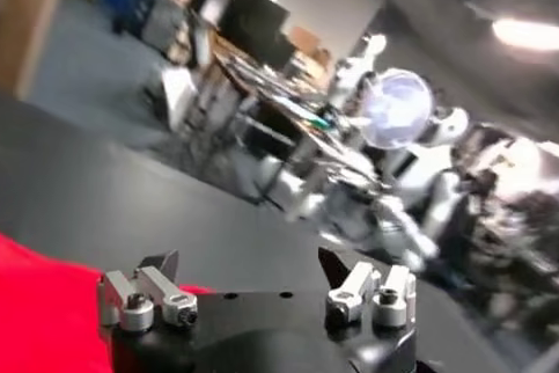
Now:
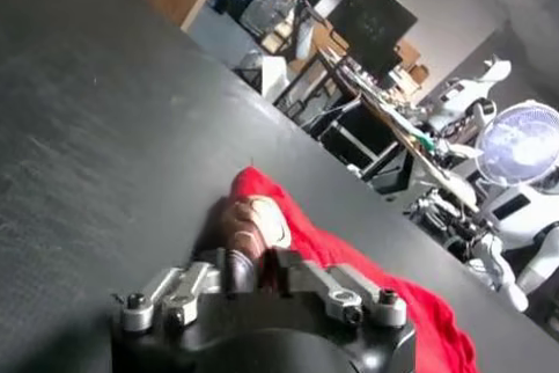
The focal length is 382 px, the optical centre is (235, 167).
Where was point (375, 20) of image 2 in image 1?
[253, 19]
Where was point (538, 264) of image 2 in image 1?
[435, 210]
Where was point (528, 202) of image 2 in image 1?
[415, 157]
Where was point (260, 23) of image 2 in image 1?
[162, 36]
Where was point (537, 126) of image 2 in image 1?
[403, 91]
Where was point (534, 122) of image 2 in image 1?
[399, 87]
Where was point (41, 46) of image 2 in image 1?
out of view
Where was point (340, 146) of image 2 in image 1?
[261, 139]
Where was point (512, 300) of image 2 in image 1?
[421, 249]
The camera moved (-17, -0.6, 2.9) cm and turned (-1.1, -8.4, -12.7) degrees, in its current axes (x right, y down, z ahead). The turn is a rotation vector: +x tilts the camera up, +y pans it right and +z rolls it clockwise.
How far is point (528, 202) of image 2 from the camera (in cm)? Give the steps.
In image 1: (415, 157)
Lens distortion: small
Corrected for the turn = (415, 157) rotated by (1.1, 8.4, 12.7) degrees = (487, 198)
Disparity in x = 487 − 528 = -41 px
Pixels from centre = 487 − 235 = 252 px
Depth = (focal length × move right − pixels from centre × move ahead) ÷ disparity = (382 × (-17) − 252 × 2.9) ÷ (-41) = (-6494 − 730.8) ÷ (-41) = -7224.8 ÷ (-41) = 176.2 cm
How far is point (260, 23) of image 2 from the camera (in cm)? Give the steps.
In image 1: (162, 36)
Lens distortion: small
Corrected for the turn = (162, 36) rotated by (1.1, 8.4, 12.7) degrees = (249, 23)
Disparity in x = 249 − 260 = -11 px
Pixels from centre = 249 − 235 = 14 px
Depth = (focal length × move right − pixels from centre × move ahead) ÷ disparity = (382 × (-17) − 14 × 2.9) ÷ (-11) = (-6494 − 40.6) ÷ (-11) = -6534.6 ÷ (-11) = 594.1 cm
